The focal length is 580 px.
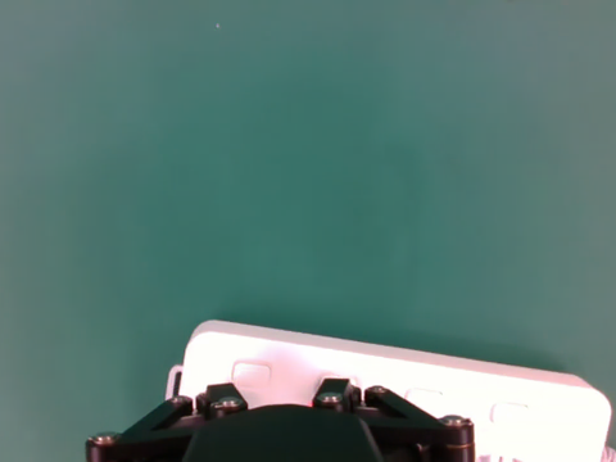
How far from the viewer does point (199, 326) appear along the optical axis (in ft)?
0.947

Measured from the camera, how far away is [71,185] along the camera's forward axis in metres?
0.287

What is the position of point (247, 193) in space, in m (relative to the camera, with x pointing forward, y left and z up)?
(0.293, 0.031, 0.019)

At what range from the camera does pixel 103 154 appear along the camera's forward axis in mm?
287

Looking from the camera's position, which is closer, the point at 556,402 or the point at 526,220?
the point at 556,402

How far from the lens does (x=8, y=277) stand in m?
0.288

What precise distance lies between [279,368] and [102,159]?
0.135 meters

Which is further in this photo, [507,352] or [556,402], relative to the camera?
[507,352]

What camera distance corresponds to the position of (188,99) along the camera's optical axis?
0.943 feet

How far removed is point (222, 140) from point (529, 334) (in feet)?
0.619

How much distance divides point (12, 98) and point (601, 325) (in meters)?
0.322

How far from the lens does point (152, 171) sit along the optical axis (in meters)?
0.289

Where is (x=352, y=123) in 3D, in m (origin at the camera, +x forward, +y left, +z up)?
(0.294, -0.022, 0.054)

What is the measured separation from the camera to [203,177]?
0.291 meters

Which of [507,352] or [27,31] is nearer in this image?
[27,31]

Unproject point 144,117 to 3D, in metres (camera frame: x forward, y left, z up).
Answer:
(0.287, 0.081, 0.056)

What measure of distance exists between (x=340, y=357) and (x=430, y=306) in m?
0.059

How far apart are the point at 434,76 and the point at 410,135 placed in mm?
31

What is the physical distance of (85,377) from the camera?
11.63 inches

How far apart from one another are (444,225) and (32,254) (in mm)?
210

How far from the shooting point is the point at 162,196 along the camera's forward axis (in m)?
0.290
